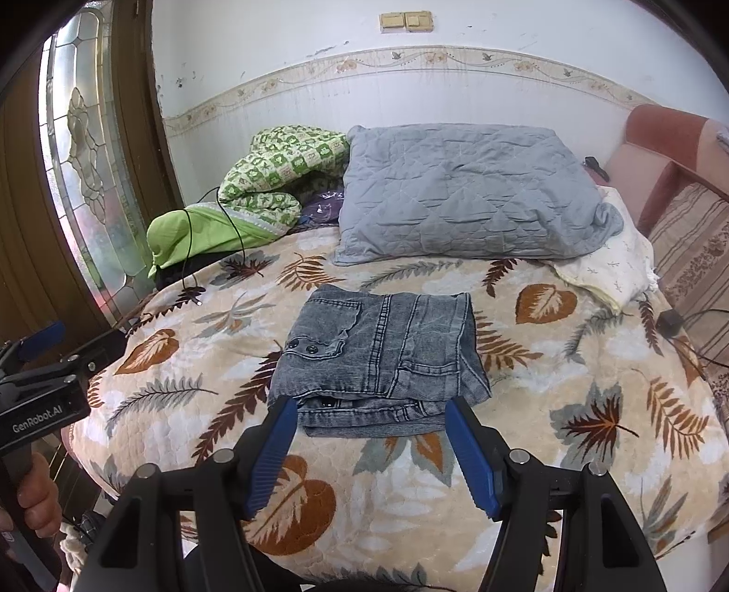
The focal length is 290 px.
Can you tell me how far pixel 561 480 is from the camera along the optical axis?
57 mm

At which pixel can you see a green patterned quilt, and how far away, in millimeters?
(270, 177), 674 millimeters

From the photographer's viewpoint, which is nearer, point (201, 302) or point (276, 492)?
point (276, 492)

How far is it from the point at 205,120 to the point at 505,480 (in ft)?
4.596

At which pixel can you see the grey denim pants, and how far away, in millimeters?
[381, 354], 324 millimeters

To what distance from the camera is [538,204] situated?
18.89 inches

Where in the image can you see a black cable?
[189, 235]

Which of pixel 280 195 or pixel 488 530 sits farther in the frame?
pixel 280 195

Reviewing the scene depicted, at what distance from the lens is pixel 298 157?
67.6cm

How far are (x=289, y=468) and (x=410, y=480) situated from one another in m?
0.128

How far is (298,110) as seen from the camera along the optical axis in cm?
87.7

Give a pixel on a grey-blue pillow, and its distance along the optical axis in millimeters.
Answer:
(460,191), 543 millimeters

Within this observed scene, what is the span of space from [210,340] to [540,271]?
66.2 centimetres

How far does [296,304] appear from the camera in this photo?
1.688ft

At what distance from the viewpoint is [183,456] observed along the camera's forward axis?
0.263 meters

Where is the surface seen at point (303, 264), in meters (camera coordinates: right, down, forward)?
(-0.134, -0.070, 0.617)

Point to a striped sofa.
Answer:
[692,256]

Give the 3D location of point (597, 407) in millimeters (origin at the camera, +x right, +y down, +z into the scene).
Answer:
(302, 135, 255)

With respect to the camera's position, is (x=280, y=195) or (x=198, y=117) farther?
(x=198, y=117)

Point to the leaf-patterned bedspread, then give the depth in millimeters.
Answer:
[524, 418], 270 millimeters

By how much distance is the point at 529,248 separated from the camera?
0.524 meters

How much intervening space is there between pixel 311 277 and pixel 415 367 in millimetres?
355

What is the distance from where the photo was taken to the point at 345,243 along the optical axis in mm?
629
